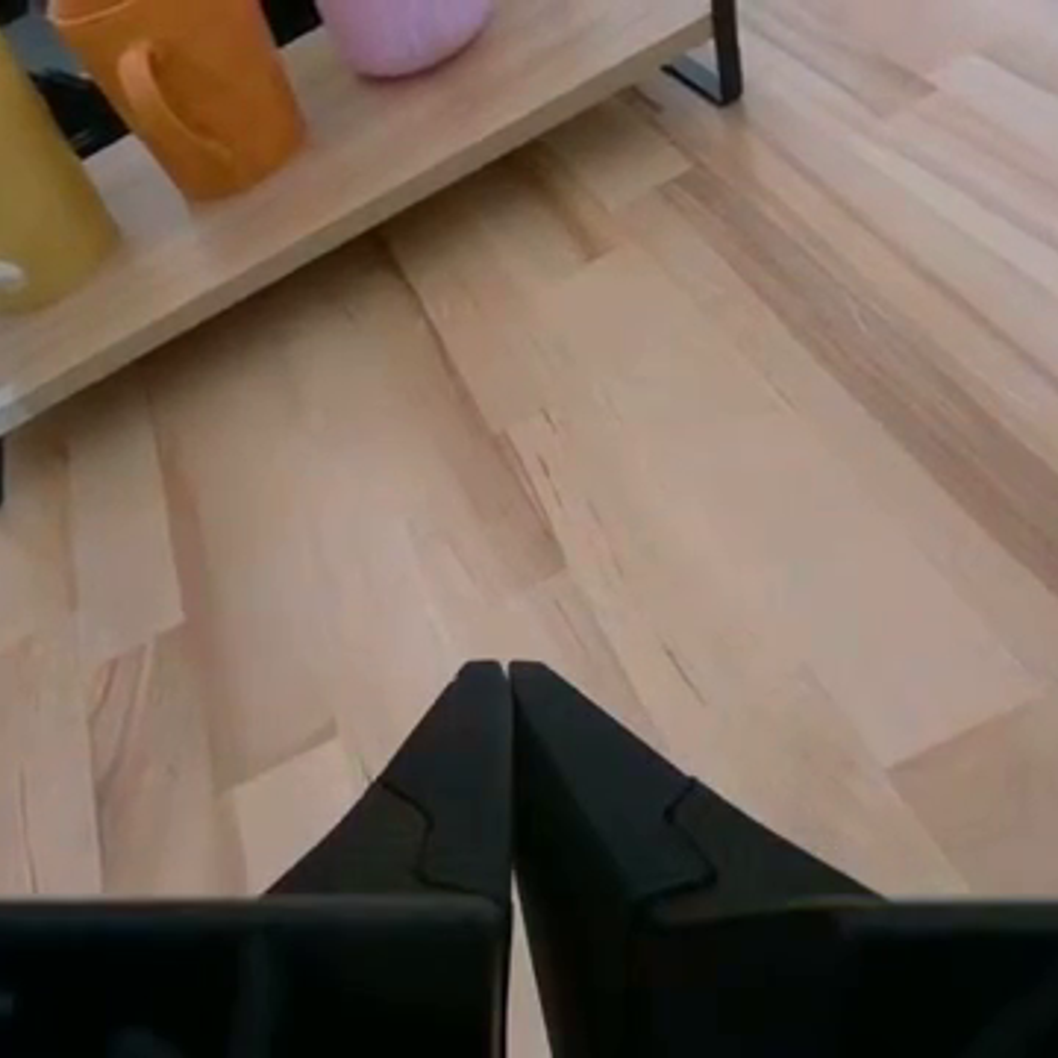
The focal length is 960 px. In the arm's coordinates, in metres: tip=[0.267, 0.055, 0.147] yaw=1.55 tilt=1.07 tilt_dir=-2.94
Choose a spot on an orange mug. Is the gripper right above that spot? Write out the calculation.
Orange mug: at (177, 57)
Spot straight below the gripper: (716, 1010)
Offset right in the picture: about -0.140 m
Offset up in the picture: about 0.350 m
Picture right, in the arm's axes = (cos(yaw), sin(yaw)) = (cos(1.55), sin(1.55)) = (0.021, 1.000)
Picture up, in the arm's axes = (-sin(yaw), cos(yaw)) = (-1.000, 0.021)
Move = offset right * picture right + offset up * picture up = -0.140 * (0.021, 1.000) + 0.350 * (-1.000, 0.021) = (-0.353, -0.133) m
New position = tip + move = (0.267, 0.055) + (-0.353, -0.133) = (-0.086, -0.078) m
Distance to move = sqrt((-0.353)^2 + (-0.133)^2) = 0.377 m
Lined up (within 0.02 m)? 0.377 >= 0.02, so no
